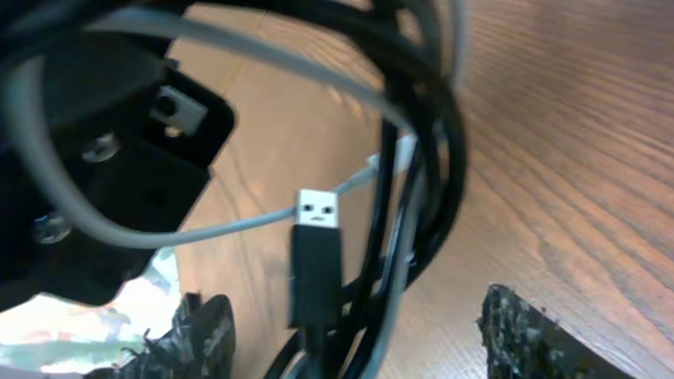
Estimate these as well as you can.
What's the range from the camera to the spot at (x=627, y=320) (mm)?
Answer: 208
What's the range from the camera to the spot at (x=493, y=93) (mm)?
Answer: 319
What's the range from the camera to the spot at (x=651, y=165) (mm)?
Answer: 218
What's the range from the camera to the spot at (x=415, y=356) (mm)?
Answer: 305
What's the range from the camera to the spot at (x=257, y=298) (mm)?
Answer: 515
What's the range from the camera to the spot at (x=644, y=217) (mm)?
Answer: 215
